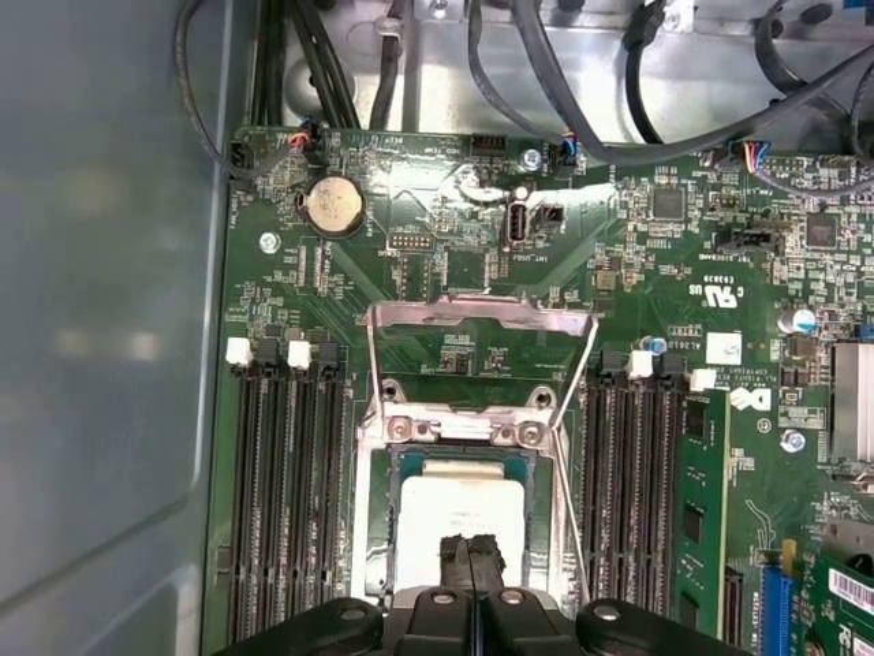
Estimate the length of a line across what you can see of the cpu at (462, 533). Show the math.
Actual size: about 4.4 cm
Opposite edges: (396, 533), (525, 533)
Apparent size = 525 - 396 = 129 px
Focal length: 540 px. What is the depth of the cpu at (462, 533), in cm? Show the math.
Distance = focal length * actual size / apparent size = 540 * 4.4 / 129 = 18.4 cm
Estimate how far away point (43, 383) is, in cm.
11.1
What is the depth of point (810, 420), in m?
0.20
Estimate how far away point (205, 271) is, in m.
0.19
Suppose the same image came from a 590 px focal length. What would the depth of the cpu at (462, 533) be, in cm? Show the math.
Distance = focal length * actual size / apparent size = 590 * 4.4 / 129 = 20.1 cm
